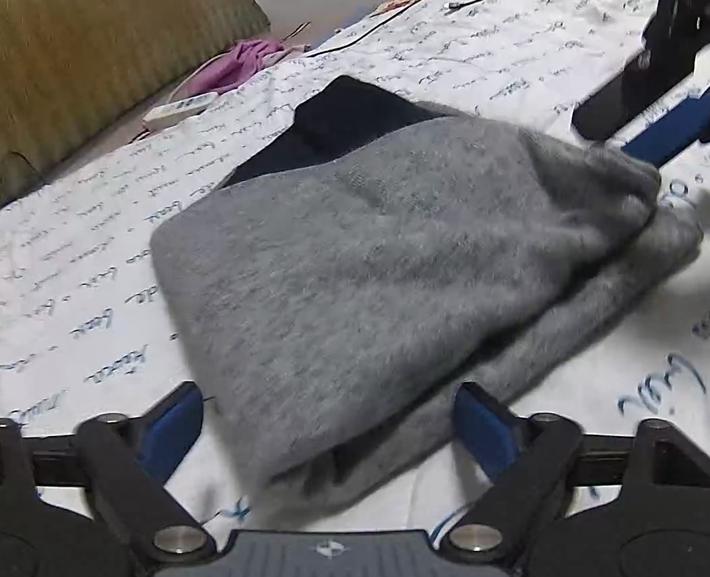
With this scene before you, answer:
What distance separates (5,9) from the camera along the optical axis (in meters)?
0.878

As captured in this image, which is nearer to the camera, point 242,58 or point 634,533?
point 634,533

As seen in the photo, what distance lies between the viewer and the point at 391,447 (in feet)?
0.509

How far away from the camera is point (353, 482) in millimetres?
152

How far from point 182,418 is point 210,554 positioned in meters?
0.066

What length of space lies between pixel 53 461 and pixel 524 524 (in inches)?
3.41

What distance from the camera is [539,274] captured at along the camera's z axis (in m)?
0.183

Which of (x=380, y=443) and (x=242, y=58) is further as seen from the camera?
(x=242, y=58)

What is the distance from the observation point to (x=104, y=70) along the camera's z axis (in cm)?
120.3

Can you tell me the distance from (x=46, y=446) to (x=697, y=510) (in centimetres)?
11.8

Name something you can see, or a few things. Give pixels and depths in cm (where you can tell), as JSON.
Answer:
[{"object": "white remote", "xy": [184, 110]}, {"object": "padded olive headboard", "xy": [19, 44], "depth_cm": 93.6}, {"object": "black cable", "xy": [403, 11]}]

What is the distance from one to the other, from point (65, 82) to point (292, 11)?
49.29 inches

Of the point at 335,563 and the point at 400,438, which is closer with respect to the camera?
the point at 335,563

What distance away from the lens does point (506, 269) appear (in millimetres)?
181

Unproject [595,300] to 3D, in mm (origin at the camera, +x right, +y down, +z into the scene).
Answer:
(98, 5, 189)

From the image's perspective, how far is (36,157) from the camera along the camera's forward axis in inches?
40.50

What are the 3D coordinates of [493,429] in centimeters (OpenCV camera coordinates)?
(3.3, 3.3, 11.3)

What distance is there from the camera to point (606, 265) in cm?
19.6
